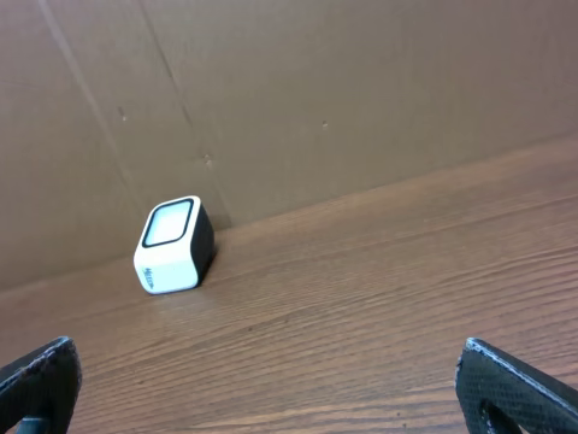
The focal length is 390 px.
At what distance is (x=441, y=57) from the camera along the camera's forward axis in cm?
54.0

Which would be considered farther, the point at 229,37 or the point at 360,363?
the point at 229,37

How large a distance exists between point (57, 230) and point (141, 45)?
0.379 meters

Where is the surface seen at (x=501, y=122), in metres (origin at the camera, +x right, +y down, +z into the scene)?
(0.303, -0.135, 0.573)

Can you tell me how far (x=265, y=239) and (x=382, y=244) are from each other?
0.184m

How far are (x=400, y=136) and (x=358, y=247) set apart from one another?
0.205 metres

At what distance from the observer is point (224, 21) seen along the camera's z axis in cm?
53.3

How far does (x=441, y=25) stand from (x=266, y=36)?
23.2cm

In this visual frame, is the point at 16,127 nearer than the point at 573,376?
No

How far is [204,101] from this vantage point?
582mm

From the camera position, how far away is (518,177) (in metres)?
0.514

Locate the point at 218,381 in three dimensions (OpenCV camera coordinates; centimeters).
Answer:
(-6.5, 15.1, 35.6)

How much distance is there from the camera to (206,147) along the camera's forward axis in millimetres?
613

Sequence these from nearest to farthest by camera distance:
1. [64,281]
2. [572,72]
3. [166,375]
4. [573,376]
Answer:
1. [573,376]
2. [166,375]
3. [572,72]
4. [64,281]

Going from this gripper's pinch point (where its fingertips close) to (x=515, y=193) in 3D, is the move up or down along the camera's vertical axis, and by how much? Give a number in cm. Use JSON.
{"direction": "up", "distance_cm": 6.3}

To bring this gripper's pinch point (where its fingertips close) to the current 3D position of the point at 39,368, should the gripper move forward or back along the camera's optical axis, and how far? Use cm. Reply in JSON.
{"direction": "back", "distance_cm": 1.8}

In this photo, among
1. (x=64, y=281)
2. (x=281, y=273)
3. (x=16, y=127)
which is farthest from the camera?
(x=64, y=281)

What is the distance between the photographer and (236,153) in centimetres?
61.4

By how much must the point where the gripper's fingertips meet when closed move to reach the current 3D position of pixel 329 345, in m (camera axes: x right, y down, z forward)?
(0.042, 0.081, 0.260)

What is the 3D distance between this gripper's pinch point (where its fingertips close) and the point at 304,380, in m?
0.256

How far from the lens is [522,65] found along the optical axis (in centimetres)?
54.0

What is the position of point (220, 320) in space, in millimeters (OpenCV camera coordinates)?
(-78, 117, 440)

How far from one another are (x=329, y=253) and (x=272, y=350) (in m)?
0.159

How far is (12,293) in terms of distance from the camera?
71.4 centimetres

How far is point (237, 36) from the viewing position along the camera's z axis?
1.774ft

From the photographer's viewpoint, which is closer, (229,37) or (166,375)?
(166,375)

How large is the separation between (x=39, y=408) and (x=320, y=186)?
0.568 metres
